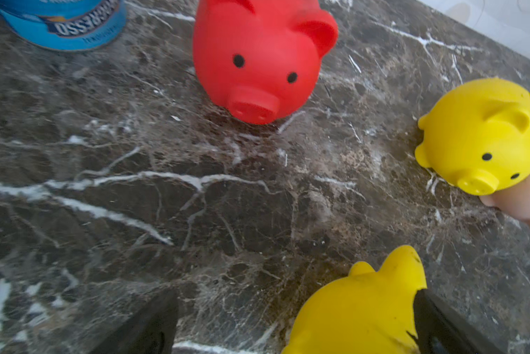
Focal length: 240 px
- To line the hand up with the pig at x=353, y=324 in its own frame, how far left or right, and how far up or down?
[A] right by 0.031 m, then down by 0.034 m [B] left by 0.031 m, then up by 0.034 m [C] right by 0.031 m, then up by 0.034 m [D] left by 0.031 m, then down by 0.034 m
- [A] right by 0.031 m, then down by 0.034 m
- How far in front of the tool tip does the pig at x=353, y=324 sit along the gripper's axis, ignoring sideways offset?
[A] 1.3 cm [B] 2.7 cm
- [A] 1.3 cm
